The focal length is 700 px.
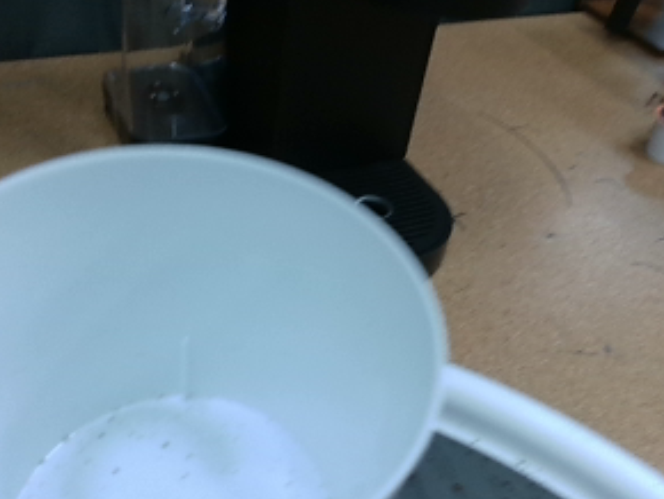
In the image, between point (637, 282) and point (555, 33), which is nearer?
point (637, 282)

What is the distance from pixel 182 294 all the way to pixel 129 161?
33 millimetres

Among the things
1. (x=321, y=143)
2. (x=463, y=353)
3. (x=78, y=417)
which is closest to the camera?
(x=78, y=417)

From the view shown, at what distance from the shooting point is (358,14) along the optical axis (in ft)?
1.50

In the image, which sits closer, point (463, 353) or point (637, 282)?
point (463, 353)

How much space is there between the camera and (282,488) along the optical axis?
148 mm

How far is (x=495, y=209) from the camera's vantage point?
1.903 ft

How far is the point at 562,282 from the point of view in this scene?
0.52m

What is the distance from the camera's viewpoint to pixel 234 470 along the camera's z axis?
0.15 meters

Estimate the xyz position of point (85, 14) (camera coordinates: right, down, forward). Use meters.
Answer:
(-0.231, -0.221, 0.665)

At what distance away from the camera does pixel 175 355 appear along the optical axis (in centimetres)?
15.0

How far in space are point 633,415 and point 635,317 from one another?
0.309 feet

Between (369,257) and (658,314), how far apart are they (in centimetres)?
45.7

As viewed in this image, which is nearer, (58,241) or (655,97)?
(58,241)

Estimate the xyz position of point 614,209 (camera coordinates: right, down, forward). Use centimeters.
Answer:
(24.2, -3.4, 60.6)

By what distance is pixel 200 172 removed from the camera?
119 millimetres

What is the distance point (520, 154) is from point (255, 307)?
1.837 feet

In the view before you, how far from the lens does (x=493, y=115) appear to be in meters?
0.71

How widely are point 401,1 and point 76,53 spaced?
0.44m

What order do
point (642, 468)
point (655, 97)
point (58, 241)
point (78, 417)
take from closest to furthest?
point (58, 241), point (78, 417), point (642, 468), point (655, 97)

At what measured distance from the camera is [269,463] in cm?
15.1

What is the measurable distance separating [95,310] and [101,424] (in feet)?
0.11

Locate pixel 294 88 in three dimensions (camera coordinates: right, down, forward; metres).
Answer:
(-0.025, -0.108, 0.471)
